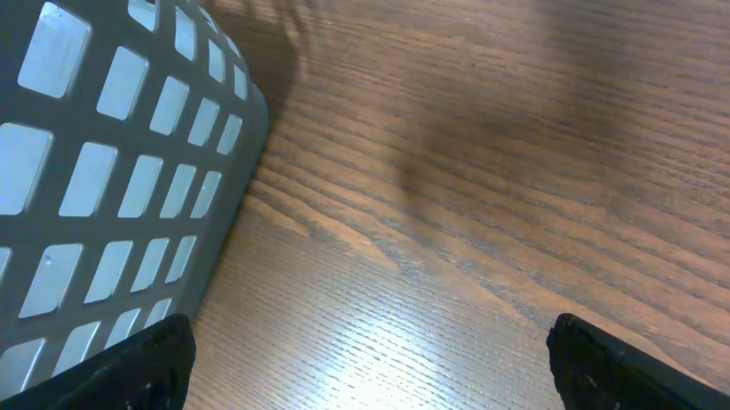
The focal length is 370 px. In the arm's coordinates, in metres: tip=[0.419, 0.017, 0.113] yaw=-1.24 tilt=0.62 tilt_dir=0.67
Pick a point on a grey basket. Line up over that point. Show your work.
Grey basket: pixel (135, 115)
Spot straight below the gripper: (412, 290)
Error right in the picture ~ -0.080 m
Error up in the picture ~ 0.066 m
Picture right, in the arm's axes = (cos(yaw), sin(yaw)) = (cos(-1.24), sin(-1.24)) = (0.325, -0.946)
Picture up, in the arm's axes = (-sin(yaw), cos(yaw)) = (0.946, 0.325)
Move = error right * picture right + error up * picture up = -0.080 * (0.325, -0.946) + 0.066 * (0.946, 0.325) = (0.036, 0.097) m
Target = tip + move = (0.419, 0.017) + (0.036, 0.097) = (0.455, 0.114) m
Length of the move = sqrt(0.036**2 + 0.097**2) = 0.103 m
Lined up before moving (within 0.02 m)? 0.103 >= 0.02, so no
